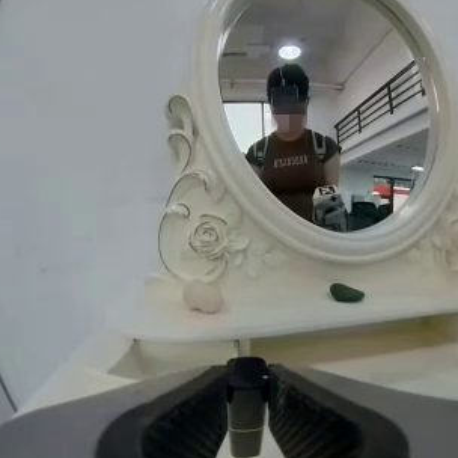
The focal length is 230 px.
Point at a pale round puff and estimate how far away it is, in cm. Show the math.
Location: (204, 296)
Edge pixels: (182, 293), (223, 301)
Size in the image = √((223 - 182)² + (301 - 293)²) = 42 px
Physical size ≈ 5.7 cm
Depth = focal length × physical size / size in the image = 230 × 5.7 / 42 = 31.2 cm
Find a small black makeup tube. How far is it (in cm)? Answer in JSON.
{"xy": [246, 415], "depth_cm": 9.6}
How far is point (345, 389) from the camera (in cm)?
7.3
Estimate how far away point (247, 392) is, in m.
0.095
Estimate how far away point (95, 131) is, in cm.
37.1
